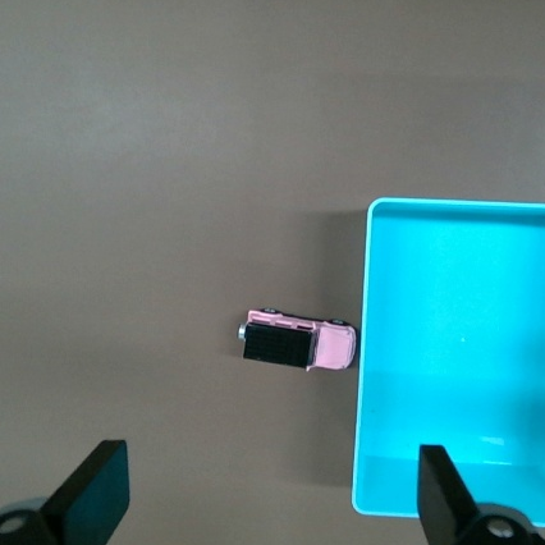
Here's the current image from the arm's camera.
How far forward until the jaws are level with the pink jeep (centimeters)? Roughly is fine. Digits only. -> 37
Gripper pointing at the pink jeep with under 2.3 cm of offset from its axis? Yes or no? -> No
